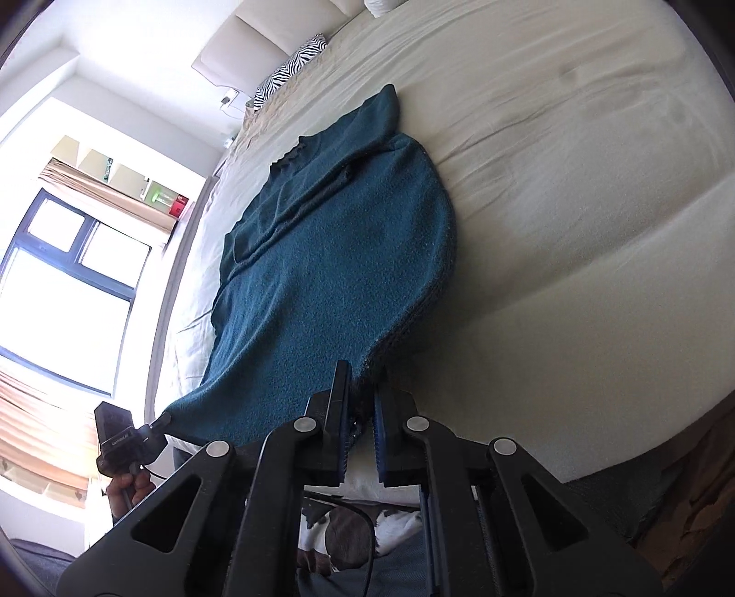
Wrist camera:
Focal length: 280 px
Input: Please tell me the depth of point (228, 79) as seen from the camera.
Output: Looks like 143.9 centimetres.
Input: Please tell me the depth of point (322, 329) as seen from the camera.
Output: Looks like 31.1 centimetres.
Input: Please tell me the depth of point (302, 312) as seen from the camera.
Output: Looks like 34.2 centimetres.
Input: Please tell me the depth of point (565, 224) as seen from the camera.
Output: Looks like 17.0 centimetres.
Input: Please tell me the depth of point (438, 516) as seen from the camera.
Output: Looks like 4.5 centimetres.
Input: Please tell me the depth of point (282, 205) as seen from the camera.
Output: Looks like 47.1 centimetres.
